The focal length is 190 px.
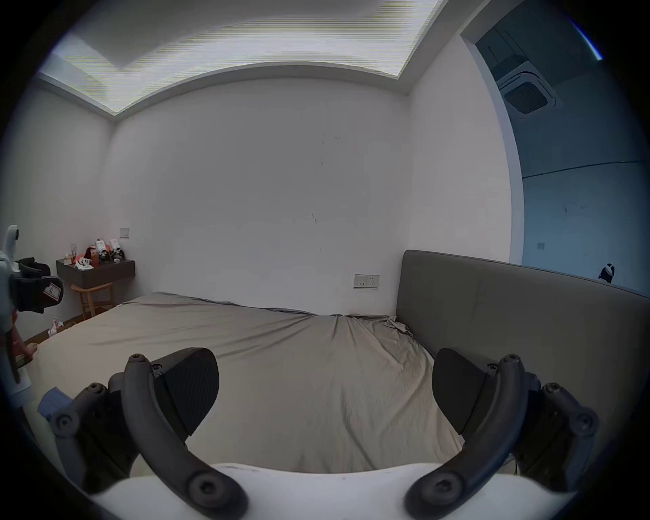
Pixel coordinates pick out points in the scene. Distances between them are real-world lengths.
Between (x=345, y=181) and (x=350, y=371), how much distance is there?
1.11 meters

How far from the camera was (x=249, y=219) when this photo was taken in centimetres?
120.8

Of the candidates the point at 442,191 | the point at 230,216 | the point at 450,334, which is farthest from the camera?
the point at 230,216

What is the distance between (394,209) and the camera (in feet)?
4.13

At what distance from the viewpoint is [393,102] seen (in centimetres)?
114.2

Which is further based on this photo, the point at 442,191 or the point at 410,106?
the point at 410,106

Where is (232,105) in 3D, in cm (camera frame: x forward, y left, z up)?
(107.2, 72.5, 121.5)

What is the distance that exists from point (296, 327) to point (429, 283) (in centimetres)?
78.0

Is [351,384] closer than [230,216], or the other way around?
[351,384]

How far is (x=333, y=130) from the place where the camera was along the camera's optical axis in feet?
3.81

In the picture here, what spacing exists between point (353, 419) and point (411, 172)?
1.48m

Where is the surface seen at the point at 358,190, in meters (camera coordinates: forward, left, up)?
(1.229, -0.227, 0.470)

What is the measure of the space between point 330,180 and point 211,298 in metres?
1.20

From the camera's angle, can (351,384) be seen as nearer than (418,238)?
Yes

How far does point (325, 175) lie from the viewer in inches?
47.37

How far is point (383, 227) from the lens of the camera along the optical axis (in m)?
1.27

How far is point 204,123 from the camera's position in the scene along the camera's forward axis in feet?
3.52

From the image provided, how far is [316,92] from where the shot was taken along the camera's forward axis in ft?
3.62

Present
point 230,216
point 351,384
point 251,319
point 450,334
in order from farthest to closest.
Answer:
point 230,216 → point 251,319 → point 450,334 → point 351,384

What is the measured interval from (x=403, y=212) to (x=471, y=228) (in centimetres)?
60.6

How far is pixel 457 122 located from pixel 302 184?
102.4cm

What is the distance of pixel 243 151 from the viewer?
114.0 centimetres

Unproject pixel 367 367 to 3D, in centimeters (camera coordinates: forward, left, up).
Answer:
(72.1, -17.8, -45.3)
